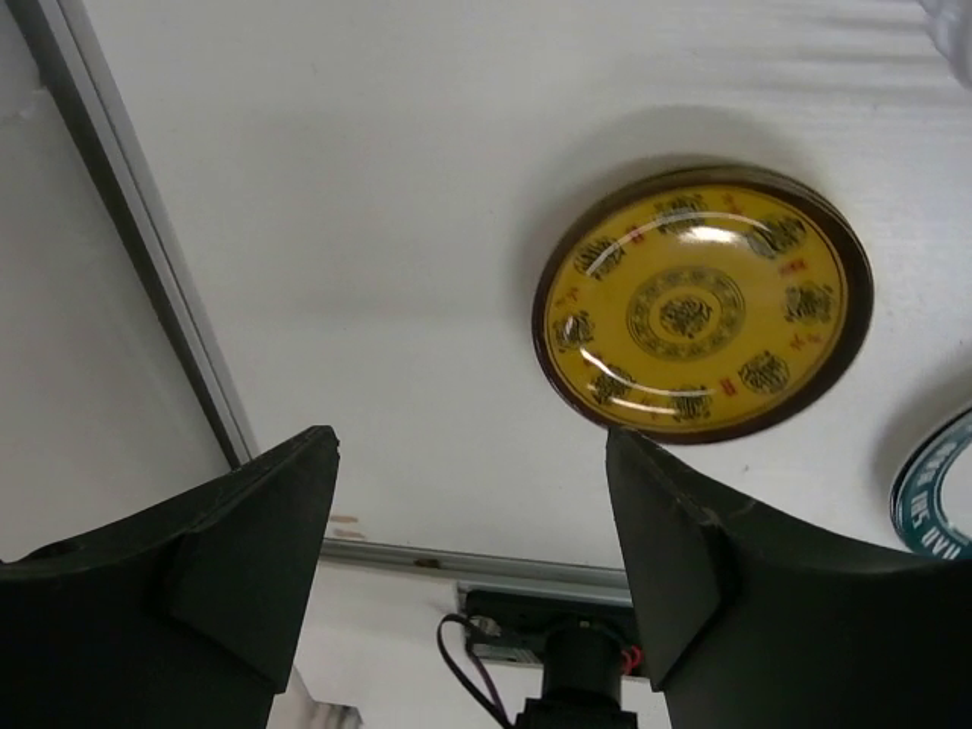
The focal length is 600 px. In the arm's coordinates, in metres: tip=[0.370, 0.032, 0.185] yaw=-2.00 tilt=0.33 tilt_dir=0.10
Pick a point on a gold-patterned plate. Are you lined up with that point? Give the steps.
Gold-patterned plate: pixel (703, 304)
Going straight down, the gripper lands at: (536, 209)
Offset right in the picture ≈ 0.084 m
Offset up in the picture ≈ -0.036 m
Picture right, in the arm's axes = (cos(yaw), sin(yaw)) = (cos(-2.00), sin(-2.00)) = (-0.416, -0.909)
Picture up, in the arm's axes = (-sin(yaw), cos(yaw)) = (0.909, -0.416)
Move = offset right × picture right + offset up × picture up = 0.084 × (-0.416, -0.909) + (-0.036) × (0.909, -0.416) = (-0.068, -0.061) m
Target = tip + move = (0.370, 0.032) + (-0.068, -0.061) = (0.302, -0.029) m
Distance to move = √((-0.068)² + (-0.061)²) = 0.091 m
Lined up (within 0.02 m)? 0.091 ≥ 0.02, so no
